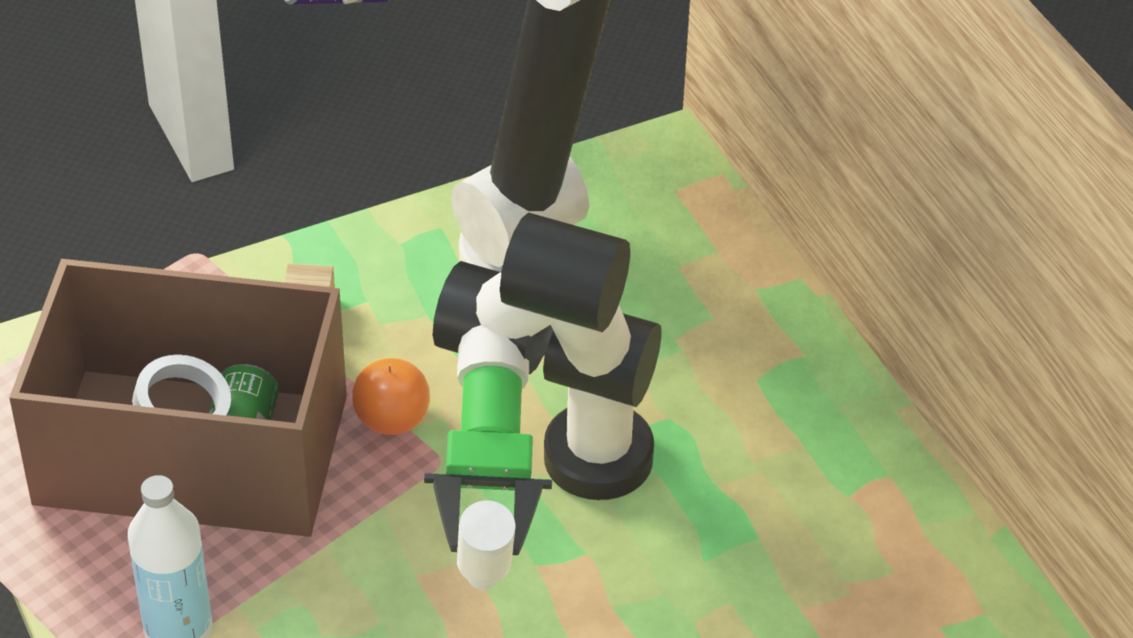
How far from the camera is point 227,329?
2.77 m

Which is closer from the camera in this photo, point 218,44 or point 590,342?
point 590,342

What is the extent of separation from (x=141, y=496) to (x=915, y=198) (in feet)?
2.84

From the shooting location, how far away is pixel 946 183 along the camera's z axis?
2612mm

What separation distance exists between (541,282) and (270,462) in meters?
0.41

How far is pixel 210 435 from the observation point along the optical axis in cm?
260.3

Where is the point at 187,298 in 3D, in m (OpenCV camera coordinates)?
(-0.403, -0.022, 2.745)

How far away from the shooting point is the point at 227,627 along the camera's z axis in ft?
8.59

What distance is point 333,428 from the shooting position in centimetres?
277.3

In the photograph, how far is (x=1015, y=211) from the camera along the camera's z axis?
8.199ft

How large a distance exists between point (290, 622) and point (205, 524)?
0.16 m

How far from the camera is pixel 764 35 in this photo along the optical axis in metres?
2.90

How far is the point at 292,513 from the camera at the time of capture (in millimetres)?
2677

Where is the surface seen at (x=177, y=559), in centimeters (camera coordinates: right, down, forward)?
(-37.5, 23.1, 248.9)

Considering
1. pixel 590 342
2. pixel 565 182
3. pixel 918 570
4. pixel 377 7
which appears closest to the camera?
pixel 590 342

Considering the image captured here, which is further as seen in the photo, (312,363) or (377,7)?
(377,7)

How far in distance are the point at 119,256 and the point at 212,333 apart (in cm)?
152.9
